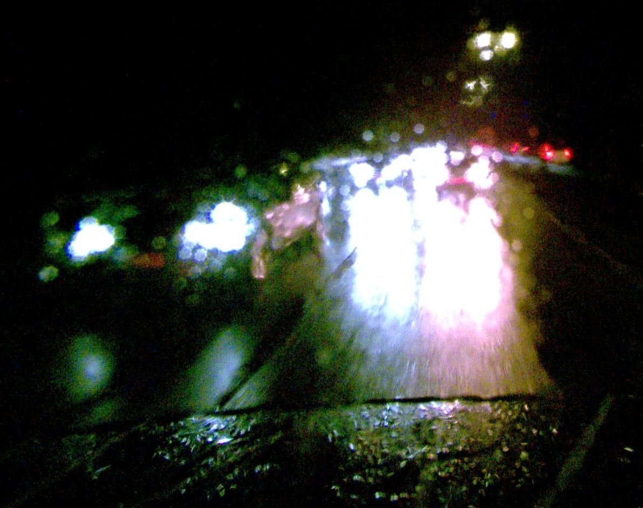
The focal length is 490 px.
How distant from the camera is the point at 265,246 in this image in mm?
6520

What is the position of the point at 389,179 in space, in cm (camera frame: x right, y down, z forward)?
(265, -292, 1999)

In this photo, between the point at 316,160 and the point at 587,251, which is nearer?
the point at 587,251

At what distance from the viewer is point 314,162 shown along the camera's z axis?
165 ft

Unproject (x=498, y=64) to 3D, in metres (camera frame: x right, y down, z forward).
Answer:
(13.98, -15.19, 36.60)

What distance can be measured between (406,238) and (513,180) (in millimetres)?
12681

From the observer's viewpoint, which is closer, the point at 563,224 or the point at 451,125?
the point at 563,224

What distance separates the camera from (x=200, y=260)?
584cm

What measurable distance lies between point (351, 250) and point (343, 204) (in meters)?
7.18

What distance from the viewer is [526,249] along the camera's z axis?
24.1 ft

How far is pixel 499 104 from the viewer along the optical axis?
3724 cm

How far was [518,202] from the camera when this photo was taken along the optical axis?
12.7 metres

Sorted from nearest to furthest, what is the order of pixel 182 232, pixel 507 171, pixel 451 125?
pixel 182 232 < pixel 451 125 < pixel 507 171

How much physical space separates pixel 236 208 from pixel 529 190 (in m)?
11.5

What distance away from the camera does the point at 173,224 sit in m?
6.14

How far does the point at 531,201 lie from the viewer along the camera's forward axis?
12548 millimetres

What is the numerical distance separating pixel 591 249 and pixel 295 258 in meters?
4.62

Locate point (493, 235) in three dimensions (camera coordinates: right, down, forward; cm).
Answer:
(303, -25, 861)

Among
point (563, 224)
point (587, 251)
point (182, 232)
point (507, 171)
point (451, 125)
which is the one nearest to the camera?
point (182, 232)

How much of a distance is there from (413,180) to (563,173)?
9.65m

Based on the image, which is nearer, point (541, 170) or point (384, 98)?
point (541, 170)

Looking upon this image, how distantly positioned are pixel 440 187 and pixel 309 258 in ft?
26.2

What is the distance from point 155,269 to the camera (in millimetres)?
5745
